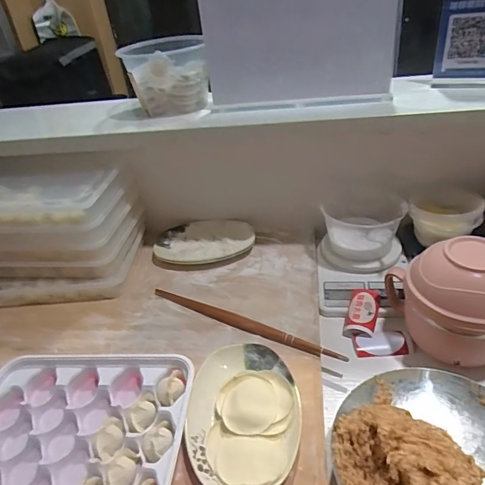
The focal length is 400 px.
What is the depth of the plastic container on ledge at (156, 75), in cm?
74.8
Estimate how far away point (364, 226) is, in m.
0.694
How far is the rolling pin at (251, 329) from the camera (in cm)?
64.1
